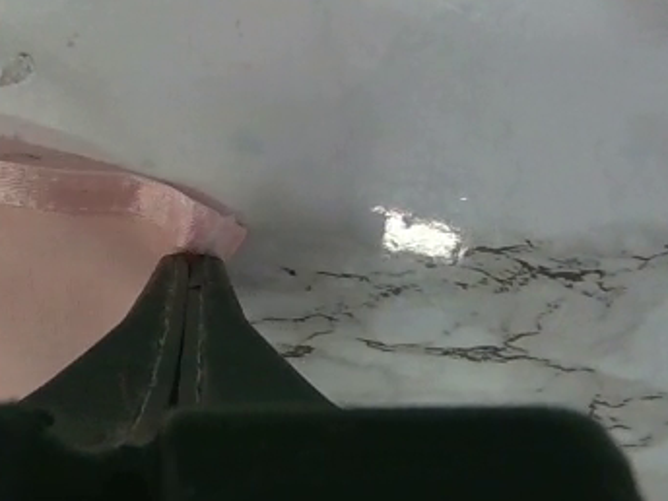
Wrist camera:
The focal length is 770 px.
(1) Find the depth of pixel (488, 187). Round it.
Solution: about 15 cm
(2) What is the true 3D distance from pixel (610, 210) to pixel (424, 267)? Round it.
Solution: about 4 cm
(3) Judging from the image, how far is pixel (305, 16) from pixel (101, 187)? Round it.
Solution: about 5 cm
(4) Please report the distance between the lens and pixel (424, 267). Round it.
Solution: about 15 cm
